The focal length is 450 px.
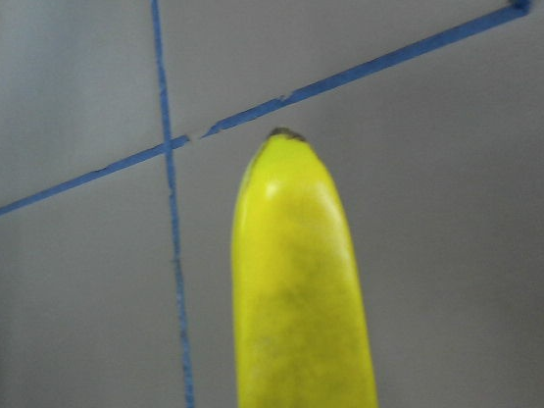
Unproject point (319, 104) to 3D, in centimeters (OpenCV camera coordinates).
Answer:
(3.6, -7.6, 35.0)

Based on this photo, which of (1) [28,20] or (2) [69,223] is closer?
(2) [69,223]

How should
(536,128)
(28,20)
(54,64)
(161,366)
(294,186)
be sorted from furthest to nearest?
(28,20) > (54,64) > (161,366) > (536,128) > (294,186)

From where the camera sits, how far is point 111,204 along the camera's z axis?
0.486 m

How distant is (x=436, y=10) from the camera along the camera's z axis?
30.5 cm

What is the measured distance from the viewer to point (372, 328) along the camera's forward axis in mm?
302

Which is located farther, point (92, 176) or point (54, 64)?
point (54, 64)

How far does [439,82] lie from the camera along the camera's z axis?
29.8 cm

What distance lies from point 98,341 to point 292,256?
0.419m

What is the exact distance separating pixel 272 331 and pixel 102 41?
51.9cm

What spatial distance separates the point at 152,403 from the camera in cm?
41.1

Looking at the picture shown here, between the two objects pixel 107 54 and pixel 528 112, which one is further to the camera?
pixel 107 54

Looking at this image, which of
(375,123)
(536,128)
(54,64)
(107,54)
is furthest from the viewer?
(54,64)

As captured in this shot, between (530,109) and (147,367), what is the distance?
373 mm

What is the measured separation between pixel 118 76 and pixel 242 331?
45.9 cm

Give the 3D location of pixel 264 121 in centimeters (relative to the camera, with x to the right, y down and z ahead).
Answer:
(-0.7, -6.9, 37.8)

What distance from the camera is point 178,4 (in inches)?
18.20

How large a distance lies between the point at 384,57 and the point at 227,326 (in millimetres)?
240

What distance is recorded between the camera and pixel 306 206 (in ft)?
0.401

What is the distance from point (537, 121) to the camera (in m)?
0.262

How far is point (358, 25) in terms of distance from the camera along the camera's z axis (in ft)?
1.111

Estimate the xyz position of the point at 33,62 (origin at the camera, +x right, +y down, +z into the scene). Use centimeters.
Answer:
(-32.5, -19.4, 61.5)

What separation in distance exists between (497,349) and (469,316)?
2.2cm
